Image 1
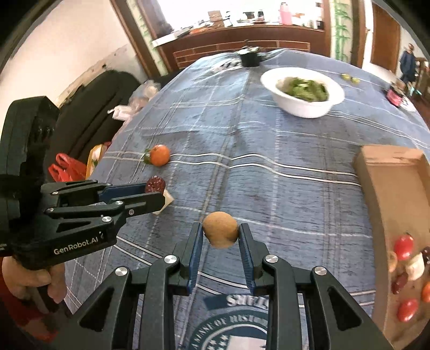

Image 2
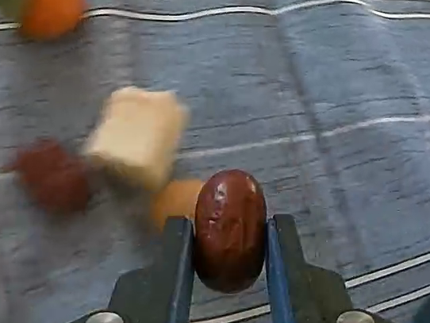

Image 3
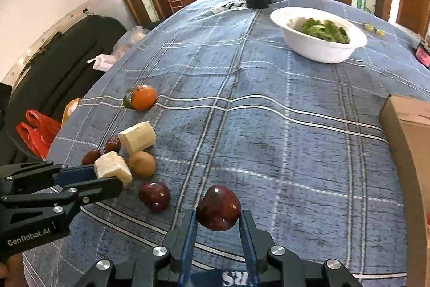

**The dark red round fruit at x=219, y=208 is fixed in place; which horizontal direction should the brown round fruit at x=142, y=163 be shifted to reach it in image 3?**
Right.

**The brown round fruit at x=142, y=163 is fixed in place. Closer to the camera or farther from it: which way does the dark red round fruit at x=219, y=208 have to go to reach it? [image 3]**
Farther.

